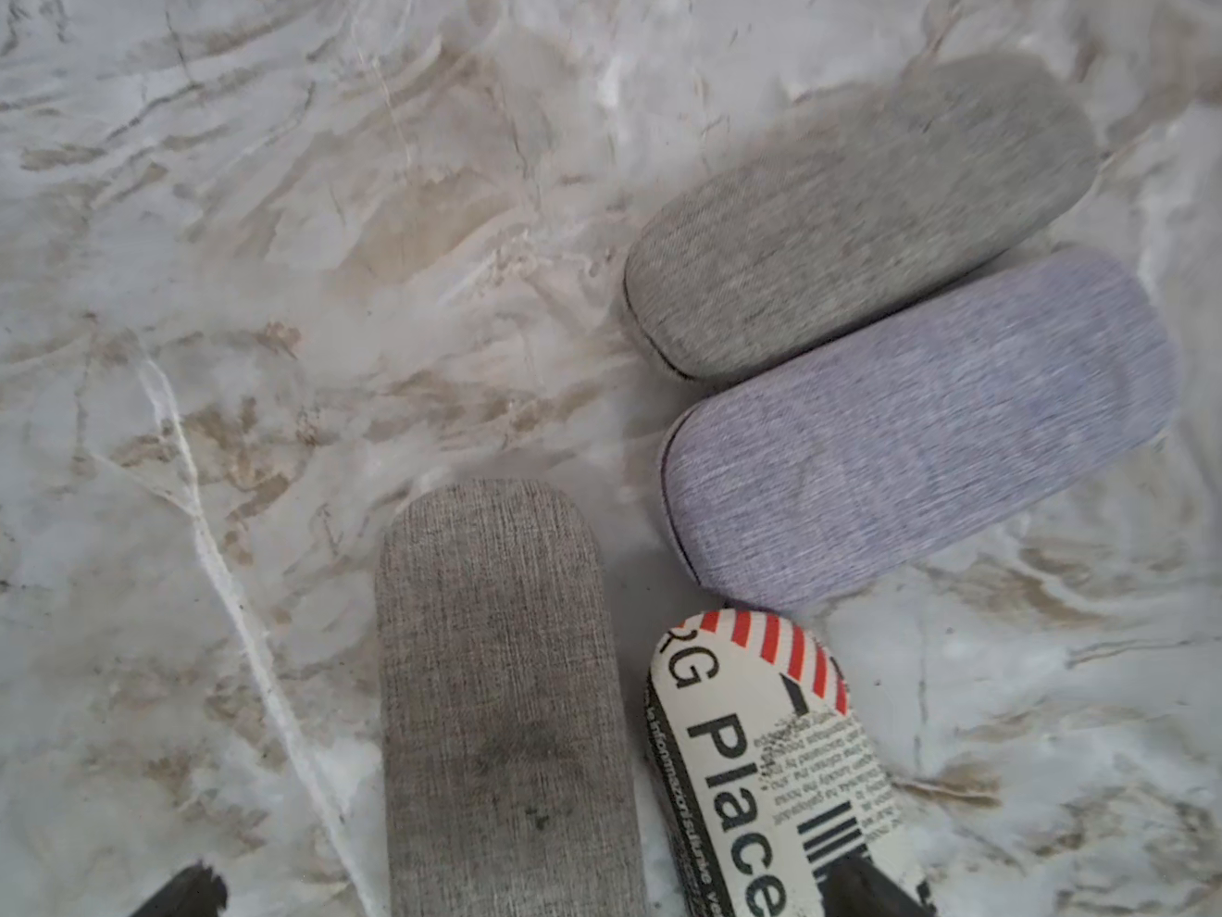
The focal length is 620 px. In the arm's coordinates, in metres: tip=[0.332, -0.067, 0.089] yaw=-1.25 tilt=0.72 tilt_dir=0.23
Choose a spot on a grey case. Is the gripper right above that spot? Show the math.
Grey case: at (506, 733)
Going straight down, the gripper lands at: (502, 832)
Offset right in the image ≈ 0.001 m
Offset up in the image ≈ 0.021 m
Image right, in the arm's axes = (cos(yaw), sin(yaw)) = (cos(-1.25), sin(-1.25)) = (0.315, -0.949)
Image up, in the arm's axes = (-sin(yaw), cos(yaw)) = (0.949, 0.315)
Move = offset right * image right + offset up * image up = 0.001 * (0.315, -0.949) + 0.021 * (0.949, 0.315) = (0.020, 0.006) m
Target = tip + move = (0.332, -0.067) + (0.020, 0.006) = (0.352, -0.061) m
Distance to move = sqrt(0.020^2 + 0.006^2) = 0.021 m
Lined up (within 0.02 m)? 0.021 >= 0.02, so no
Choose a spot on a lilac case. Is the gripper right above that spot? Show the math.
Lilac case: at (919, 426)
Going straight down, the gripper lands at: (502, 832)
Offset right in the image ≈ 0.114 m
Offset up in the image ≈ 0.096 m
Image right, in the arm's axes = (cos(yaw), sin(yaw)) = (cos(-1.25), sin(-1.25)) = (0.315, -0.949)
Image up, in the arm's axes = (-sin(yaw), cos(yaw)) = (0.949, 0.315)
Move = offset right * image right + offset up * image up = 0.114 * (0.315, -0.949) + 0.096 * (0.949, 0.315) = (0.127, -0.078) m
Target = tip + move = (0.332, -0.067) + (0.127, -0.078) = (0.459, -0.145) m
Distance to move = sqrt(0.127^2 + (-0.078)^2) = 0.149 m
Lined up (within 0.02 m)? 0.149 >= 0.02, so no
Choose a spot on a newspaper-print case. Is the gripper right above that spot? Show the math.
Newspaper-print case: at (755, 811)
Going straight down, the gripper lands at: (502, 832)
Offset right in the image ≈ 0.058 m
Offset up in the image ≈ 0.004 m
Image right, in the arm's axes = (cos(yaw), sin(yaw)) = (cos(-1.25), sin(-1.25)) = (0.315, -0.949)
Image up, in the arm's axes = (-sin(yaw), cos(yaw)) = (0.949, 0.315)
Move = offset right * image right + offset up * image up = 0.058 * (0.315, -0.949) + 0.004 * (0.949, 0.315) = (0.022, -0.054) m
Target = tip + move = (0.332, -0.067) + (0.022, -0.054) = (0.354, -0.121) m
Distance to move = sqrt(0.022^2 + (-0.054)^2) = 0.058 m
Lined up (within 0.02 m)? 0.058 >= 0.02, so no
